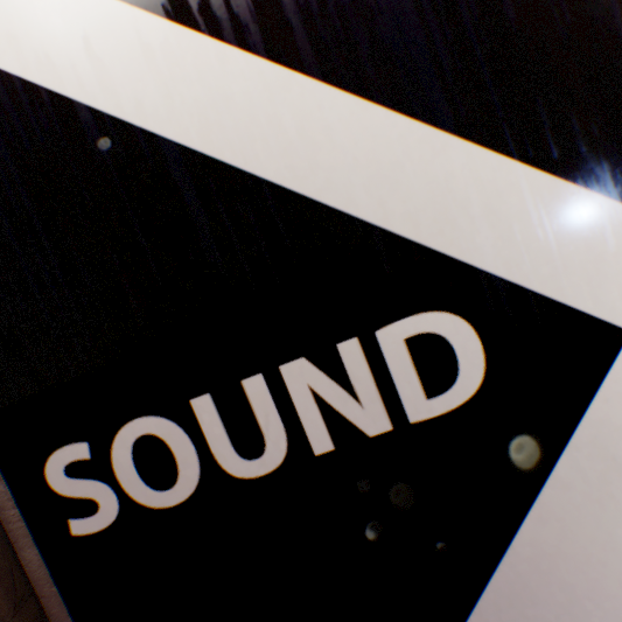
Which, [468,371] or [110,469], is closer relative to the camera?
[468,371]

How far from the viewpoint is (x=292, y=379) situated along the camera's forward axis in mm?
964

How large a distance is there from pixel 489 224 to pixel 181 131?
2.56 feet

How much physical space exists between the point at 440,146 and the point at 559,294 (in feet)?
1.48

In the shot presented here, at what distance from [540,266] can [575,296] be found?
0.36ft

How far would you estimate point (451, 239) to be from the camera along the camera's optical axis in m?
0.92

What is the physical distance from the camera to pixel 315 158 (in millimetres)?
916

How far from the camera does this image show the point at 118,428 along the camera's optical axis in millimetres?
999

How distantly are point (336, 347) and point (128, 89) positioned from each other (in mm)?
822

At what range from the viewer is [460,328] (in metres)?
0.93

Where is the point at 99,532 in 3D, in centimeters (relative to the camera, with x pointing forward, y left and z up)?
(103, 61, -64)

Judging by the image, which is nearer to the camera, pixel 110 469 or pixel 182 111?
pixel 182 111

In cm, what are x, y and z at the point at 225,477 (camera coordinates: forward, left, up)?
(100, 23, -46)

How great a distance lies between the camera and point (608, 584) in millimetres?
968

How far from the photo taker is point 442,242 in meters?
0.92

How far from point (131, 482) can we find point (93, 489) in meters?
0.12

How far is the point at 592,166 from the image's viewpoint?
0.89 metres

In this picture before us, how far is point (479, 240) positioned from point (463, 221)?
0.06m

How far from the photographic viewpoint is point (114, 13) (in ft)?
2.99

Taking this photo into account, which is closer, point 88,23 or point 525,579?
point 88,23

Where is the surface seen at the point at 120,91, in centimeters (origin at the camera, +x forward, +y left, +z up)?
(92, 47, 54)
